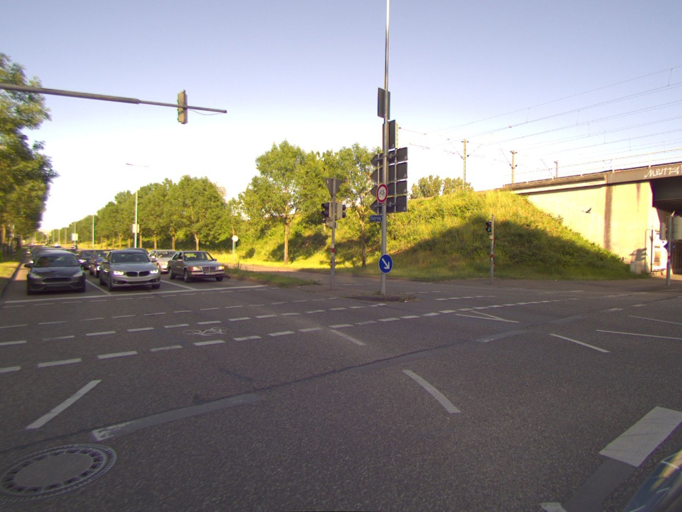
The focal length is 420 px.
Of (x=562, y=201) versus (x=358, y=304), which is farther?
(x=562, y=201)

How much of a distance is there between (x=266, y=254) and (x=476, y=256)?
30622 mm

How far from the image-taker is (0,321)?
358 inches

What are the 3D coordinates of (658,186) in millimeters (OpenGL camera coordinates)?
(21625, 4574, -29149)

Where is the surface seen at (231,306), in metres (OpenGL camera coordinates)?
(-2.94, -1.30, -11.34)

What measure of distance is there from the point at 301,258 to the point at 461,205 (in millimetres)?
17134

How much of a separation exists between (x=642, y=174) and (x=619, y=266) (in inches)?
249

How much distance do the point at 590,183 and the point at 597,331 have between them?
27.3 meters

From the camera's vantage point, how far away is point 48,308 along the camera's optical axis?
36.3 ft

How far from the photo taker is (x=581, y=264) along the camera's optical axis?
26440 mm

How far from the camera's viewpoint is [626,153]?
28876 mm

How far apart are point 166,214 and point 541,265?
44.6m

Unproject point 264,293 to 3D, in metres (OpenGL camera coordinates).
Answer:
(-2.64, -1.23, -14.39)

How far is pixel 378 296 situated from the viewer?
12644mm

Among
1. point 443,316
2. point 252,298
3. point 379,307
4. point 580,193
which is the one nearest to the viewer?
point 443,316

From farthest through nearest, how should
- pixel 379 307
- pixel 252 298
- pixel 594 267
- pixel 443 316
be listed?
1. pixel 594 267
2. pixel 252 298
3. pixel 379 307
4. pixel 443 316

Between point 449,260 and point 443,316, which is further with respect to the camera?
point 449,260

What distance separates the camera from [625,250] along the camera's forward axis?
1146 inches

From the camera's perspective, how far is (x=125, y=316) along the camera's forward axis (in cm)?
971

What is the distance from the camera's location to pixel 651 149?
90.8ft

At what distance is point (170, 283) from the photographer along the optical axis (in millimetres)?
18196

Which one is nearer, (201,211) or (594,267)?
(594,267)

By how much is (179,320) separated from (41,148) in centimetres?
1443
